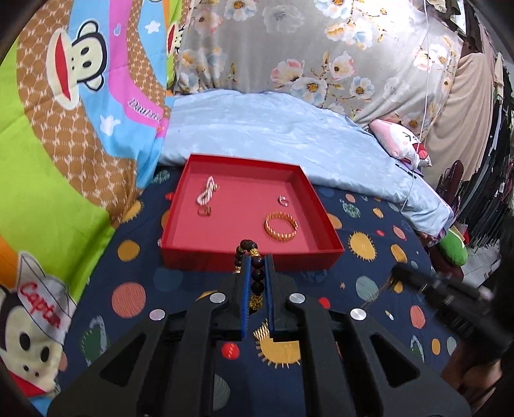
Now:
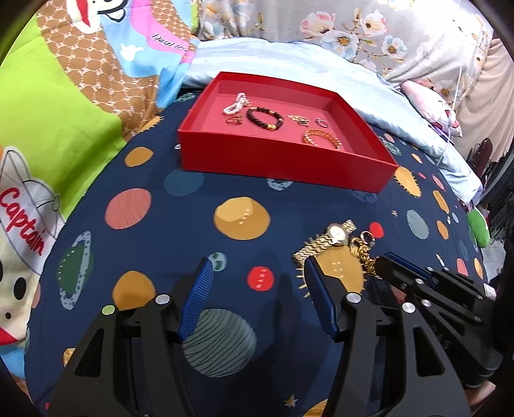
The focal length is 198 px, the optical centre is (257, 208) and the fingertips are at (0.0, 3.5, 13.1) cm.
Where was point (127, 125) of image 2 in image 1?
[113, 214]
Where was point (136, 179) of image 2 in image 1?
[130, 274]
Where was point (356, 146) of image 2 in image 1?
[313, 224]
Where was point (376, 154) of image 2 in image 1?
[328, 235]
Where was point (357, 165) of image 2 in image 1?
[306, 257]
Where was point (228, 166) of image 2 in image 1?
[201, 267]
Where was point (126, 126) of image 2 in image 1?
[113, 215]
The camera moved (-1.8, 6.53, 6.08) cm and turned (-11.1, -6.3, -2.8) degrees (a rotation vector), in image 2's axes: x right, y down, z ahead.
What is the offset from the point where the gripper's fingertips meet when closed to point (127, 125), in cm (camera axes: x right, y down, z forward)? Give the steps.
Match in image 1: (113, 214)
Lens distortion: too large to triangulate
Depth by eye ≈ 21.8 cm
Right of the camera ≈ -18.4 cm
Down from the camera ≈ -11.8 cm
Offset = (right, down, depth) - fingertips = (-18.4, -11.8, 21.8) - (0.0, 3.5, 13.1) = (-18.4, -15.3, 8.7) cm
Is that point where the fingertips would close? no
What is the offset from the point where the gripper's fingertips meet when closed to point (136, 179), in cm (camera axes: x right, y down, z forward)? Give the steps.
Match in image 1: (130, 274)
Lens distortion: too large to triangulate
Depth by eye ≈ 17.7 cm
Right of the camera ≈ -12.6 cm
Down from the camera ≈ -3.0 cm
Offset = (right, down, depth) - fingertips = (-12.6, -3.0, 17.7) - (0.0, 3.5, 13.1) = (-12.6, -6.5, 4.6) cm
Is that point where the fingertips would close? no
